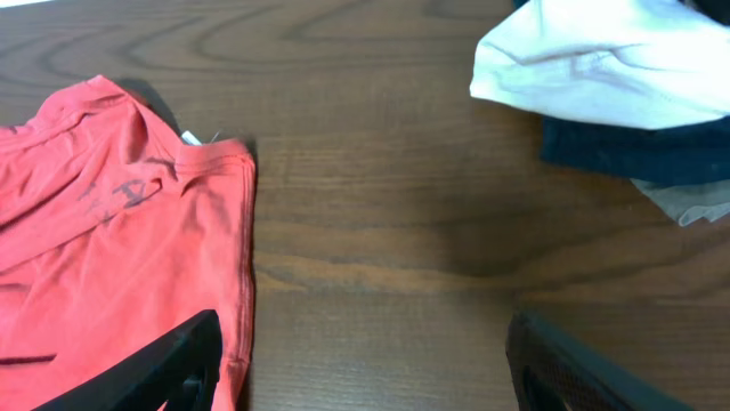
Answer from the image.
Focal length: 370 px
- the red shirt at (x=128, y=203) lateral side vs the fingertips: left
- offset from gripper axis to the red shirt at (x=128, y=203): 8.0 inches left / 2.4 inches down
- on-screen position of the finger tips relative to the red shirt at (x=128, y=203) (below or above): below
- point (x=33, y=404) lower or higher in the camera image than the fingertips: lower
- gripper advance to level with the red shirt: 8.5 inches
